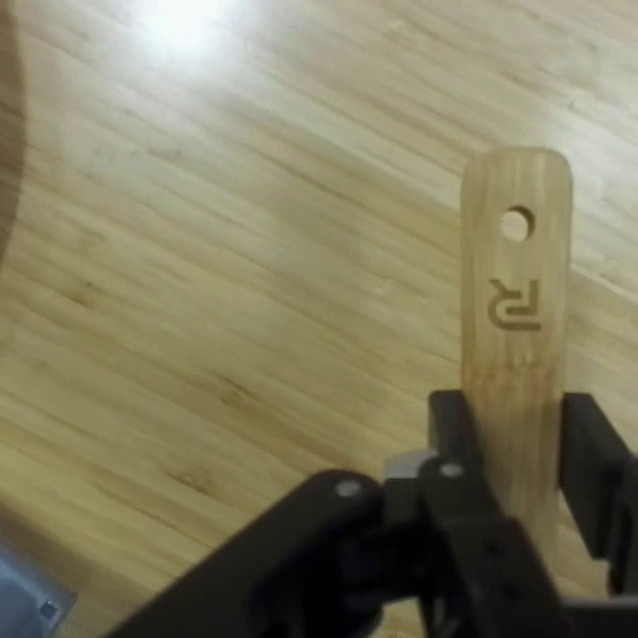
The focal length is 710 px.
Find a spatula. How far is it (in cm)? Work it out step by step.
Location: (514, 332)
Endpoints: (461, 347), (564, 350)
Apparent size = √((564 - 461)² + (350 - 347)²) = 103 px
Actual size ≈ 2.3 cm
Distance from the camera = focal length × actual size / apparent size = 710 × 2.3 / 103 = 15.9 cm
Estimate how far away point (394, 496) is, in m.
0.127
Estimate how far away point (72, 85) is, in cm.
22.8
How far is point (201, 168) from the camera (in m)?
0.230
